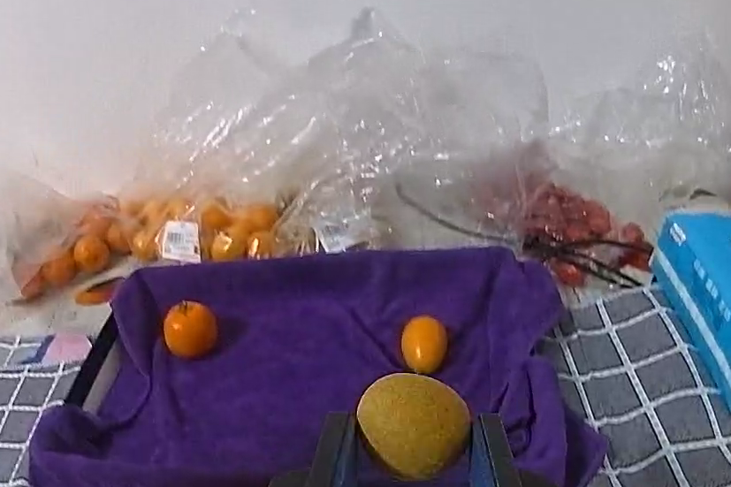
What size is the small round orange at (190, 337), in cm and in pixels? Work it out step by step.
Physical span ≈ 4.4 cm
Endpoints: (190, 300), (190, 359)
Span in pixels = 359 − 300 = 59 px
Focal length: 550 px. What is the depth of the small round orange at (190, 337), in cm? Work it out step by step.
Depth = focal length × physical span / span in pixels = 550 × 4.4 / 59 = 41.0 cm
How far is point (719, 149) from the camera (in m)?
0.430
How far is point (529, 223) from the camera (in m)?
0.445
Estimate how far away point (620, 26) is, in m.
0.476
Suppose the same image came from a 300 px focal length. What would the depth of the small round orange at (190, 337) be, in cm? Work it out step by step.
Depth = focal length × physical span / span in pixels = 300 × 4.4 / 59 = 22.4 cm
